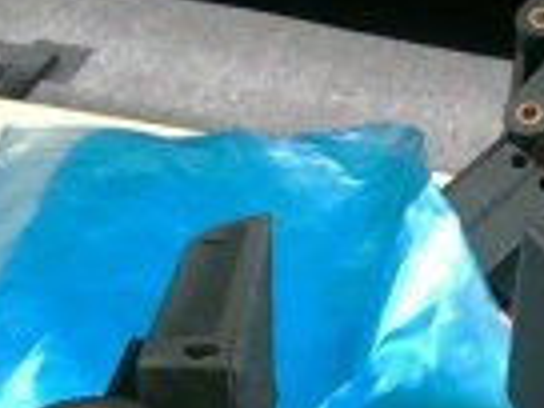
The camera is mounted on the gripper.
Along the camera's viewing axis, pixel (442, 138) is 1.40 metres out.
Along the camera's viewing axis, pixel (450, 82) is 1.50 metres out.
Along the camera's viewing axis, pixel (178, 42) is 1.63 metres out.
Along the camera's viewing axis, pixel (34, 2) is 1.74 metres out.
